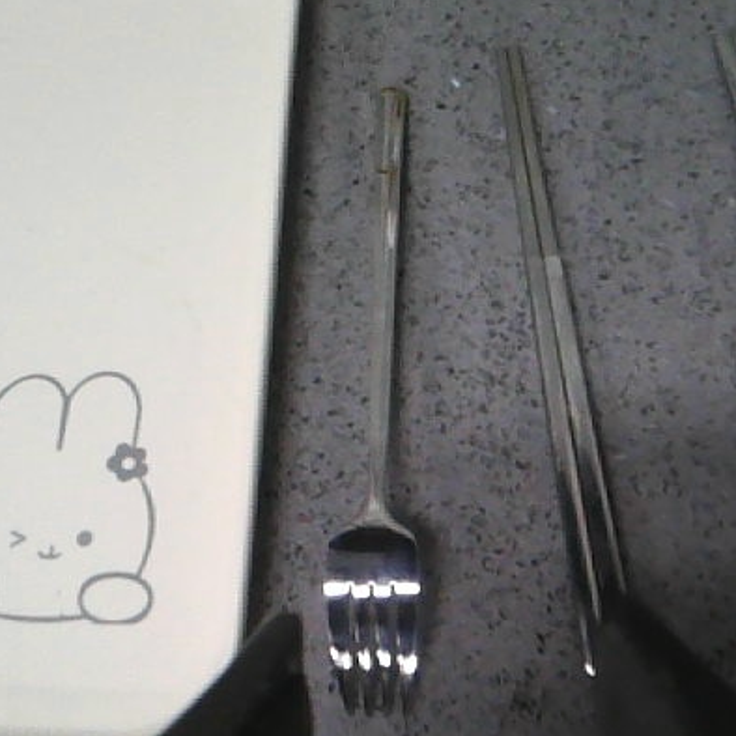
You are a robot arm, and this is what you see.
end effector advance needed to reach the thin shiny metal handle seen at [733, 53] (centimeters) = 20.4
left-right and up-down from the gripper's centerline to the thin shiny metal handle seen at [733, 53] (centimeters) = 8.6 to the right, 7.6 up
